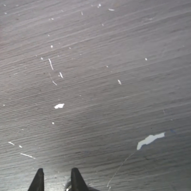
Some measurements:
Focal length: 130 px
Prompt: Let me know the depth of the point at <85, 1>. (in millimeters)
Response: 194

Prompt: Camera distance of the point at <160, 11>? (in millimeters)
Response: 202

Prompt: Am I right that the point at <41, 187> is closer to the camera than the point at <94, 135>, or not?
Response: Yes

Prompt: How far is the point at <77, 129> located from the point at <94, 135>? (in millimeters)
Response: 22

